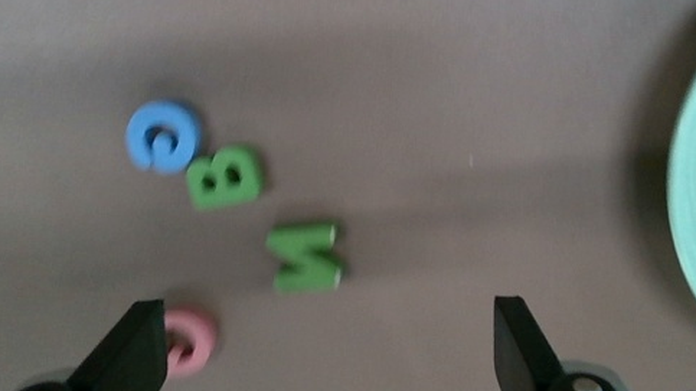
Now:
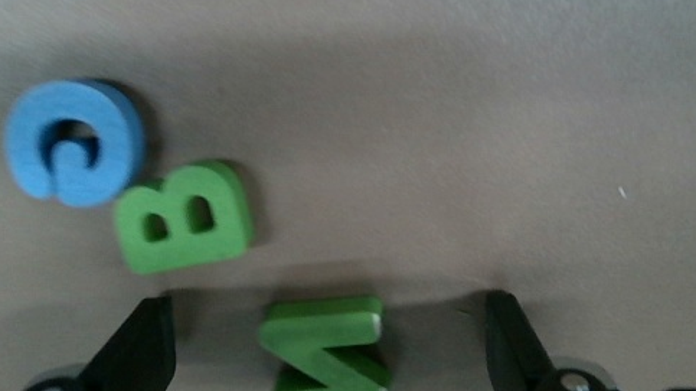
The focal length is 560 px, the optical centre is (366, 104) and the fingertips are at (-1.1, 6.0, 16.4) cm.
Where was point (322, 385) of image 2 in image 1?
[301, 273]
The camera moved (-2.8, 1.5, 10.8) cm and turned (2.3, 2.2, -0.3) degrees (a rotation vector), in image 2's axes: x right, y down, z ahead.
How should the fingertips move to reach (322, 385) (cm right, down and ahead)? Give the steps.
In image 1: (301, 273)
Lens distortion: small
Without the rotation = (301, 273) rotated by (-2.3, -2.2, 0.3) degrees = (277, 298)
Shift in y = 298 − 385 = -87 px
Pixels from centre = 298 − 104 = 194 px
Depth = (focal length × move down − pixels from centre × move ahead) / shift = (560 × 1.5 − 194 × 10.8) / (-87) = (840 − 2095.2) / (-87) = -1255.2 / (-87) = 14.4 cm
Right of the camera = (x − centre x) × depth / focal length = (322 − 366) × 14.4 / 560 = -1.1 cm
Down from the camera = (y − centre y) × depth / focal length = (385 − 104) × 14.4 / 560 = 7.2 cm
Offset = (right, down, depth) − fingertips = (-1.1, 7.2, 14.4) − (-1.1, 6.0, 16.4) = (0.0, 1.2, -2.0) cm
Is that point where the fingertips would close? maybe
